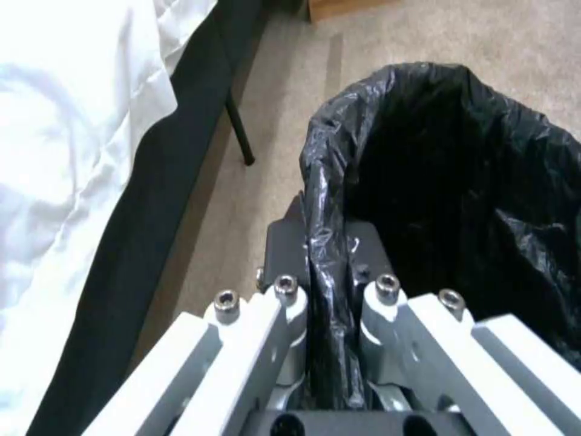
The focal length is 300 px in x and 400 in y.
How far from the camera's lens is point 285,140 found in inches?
32.36

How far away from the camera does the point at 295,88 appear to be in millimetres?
953

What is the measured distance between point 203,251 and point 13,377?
1.622 ft

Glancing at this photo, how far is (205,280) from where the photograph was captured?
63.8 cm

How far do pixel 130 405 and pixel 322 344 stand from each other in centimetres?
5.4

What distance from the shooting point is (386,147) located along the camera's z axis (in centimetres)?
16.5

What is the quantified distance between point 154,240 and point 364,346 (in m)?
0.363

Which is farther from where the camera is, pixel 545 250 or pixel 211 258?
pixel 211 258

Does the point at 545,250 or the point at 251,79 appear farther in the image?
the point at 251,79

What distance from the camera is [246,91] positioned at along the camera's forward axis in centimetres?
102.3

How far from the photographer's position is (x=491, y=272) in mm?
195

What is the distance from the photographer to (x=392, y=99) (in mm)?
146

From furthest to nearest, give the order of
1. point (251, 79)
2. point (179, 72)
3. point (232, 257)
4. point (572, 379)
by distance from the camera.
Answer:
point (251, 79) → point (232, 257) → point (179, 72) → point (572, 379)

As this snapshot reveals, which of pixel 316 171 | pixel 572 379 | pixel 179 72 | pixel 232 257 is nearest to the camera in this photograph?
pixel 572 379

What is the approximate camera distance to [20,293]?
203 mm

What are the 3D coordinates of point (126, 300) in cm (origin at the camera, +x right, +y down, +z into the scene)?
(-18.9, 7.5, 33.8)

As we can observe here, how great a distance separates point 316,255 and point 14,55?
0.790 feet

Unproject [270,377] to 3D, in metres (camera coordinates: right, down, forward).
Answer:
(-0.005, 0.032, 0.076)

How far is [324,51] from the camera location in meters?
1.028

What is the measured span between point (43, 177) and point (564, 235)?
1.132 feet

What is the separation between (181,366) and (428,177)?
6.68 inches

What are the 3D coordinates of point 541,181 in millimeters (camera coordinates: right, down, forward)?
(148, -14, 171)

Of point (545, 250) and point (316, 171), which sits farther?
point (545, 250)
